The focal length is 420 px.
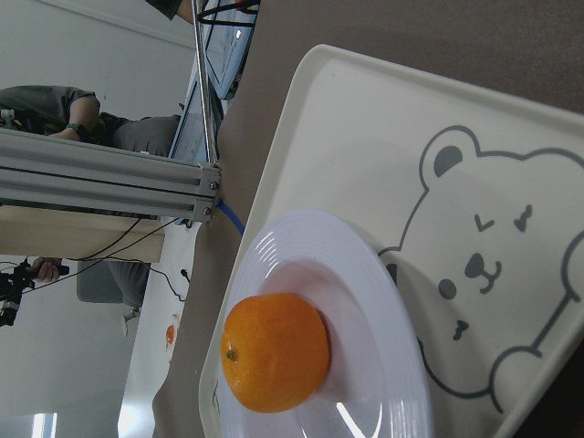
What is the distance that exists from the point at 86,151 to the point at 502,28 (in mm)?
381

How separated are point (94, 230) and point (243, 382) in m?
0.939

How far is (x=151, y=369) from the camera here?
1108 millimetres

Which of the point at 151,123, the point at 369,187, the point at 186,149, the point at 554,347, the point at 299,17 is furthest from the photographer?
the point at 151,123

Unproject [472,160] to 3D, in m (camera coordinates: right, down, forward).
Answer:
(0.083, -0.027, 0.195)

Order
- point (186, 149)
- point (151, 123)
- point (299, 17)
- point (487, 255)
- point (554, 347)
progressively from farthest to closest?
point (151, 123) > point (186, 149) > point (299, 17) > point (487, 255) > point (554, 347)

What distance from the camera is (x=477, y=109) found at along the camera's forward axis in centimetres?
19.6

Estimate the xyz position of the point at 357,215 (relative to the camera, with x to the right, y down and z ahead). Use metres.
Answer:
(0.041, -0.001, 0.265)

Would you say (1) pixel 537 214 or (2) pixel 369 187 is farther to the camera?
(2) pixel 369 187

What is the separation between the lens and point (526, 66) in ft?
0.587

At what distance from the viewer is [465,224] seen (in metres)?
0.194

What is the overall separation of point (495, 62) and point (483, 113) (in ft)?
0.079

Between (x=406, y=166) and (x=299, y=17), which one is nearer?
(x=406, y=166)

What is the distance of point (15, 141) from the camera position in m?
0.394

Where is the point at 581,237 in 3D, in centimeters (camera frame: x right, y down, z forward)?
(10.4, 0.7, 15.1)

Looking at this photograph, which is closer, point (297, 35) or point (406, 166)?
point (406, 166)

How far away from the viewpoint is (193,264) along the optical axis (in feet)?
1.779

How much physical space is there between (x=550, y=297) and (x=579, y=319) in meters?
0.018

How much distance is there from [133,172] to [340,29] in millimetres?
263

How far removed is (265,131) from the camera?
1.319 feet

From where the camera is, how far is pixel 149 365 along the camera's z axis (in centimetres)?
112.3

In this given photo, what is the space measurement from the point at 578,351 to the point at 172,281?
964 millimetres

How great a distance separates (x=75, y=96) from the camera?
4.558 ft
